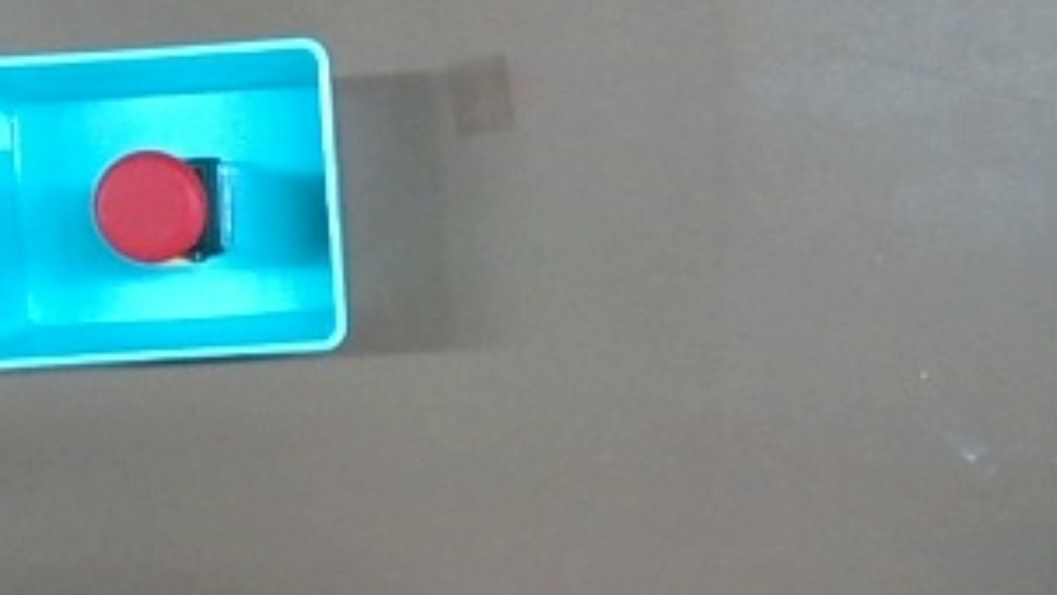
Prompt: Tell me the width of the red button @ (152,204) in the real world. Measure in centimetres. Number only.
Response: 3.8

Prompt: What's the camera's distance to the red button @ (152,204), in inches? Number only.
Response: 18.2

